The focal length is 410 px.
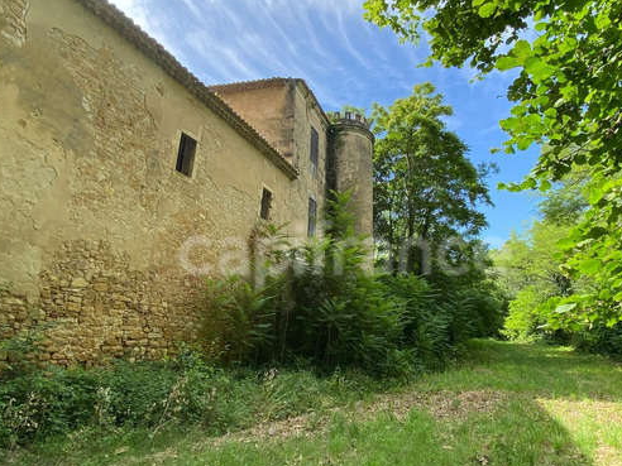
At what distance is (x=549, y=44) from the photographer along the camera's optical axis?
6.50ft

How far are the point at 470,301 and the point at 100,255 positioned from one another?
13.4 m

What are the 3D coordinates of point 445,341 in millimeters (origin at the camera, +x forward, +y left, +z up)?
(14447, -4899, -3839)

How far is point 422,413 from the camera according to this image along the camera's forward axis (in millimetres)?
6383

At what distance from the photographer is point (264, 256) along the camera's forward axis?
11.3 meters

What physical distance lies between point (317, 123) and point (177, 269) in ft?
34.2

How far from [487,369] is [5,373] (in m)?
11.2

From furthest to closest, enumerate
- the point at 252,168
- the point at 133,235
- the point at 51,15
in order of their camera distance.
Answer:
1. the point at 252,168
2. the point at 133,235
3. the point at 51,15

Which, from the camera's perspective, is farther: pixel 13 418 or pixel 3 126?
pixel 3 126

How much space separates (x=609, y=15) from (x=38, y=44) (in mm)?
7466

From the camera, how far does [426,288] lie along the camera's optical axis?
14060mm

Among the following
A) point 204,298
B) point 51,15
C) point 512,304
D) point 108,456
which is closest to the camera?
point 108,456

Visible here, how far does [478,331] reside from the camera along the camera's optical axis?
55.5 ft

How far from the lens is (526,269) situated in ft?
70.1

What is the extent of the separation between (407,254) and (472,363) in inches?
261

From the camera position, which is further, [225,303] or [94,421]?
[225,303]

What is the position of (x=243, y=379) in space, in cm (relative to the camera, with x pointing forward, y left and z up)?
(807, 122, -274)

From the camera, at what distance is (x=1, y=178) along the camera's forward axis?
596 cm

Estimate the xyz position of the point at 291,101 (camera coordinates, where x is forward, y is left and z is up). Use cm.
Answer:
(1467, 65, 487)

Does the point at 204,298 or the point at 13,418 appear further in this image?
the point at 204,298

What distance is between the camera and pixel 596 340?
15687mm

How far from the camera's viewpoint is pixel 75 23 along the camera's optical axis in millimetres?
6977

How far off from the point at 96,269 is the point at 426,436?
586 centimetres
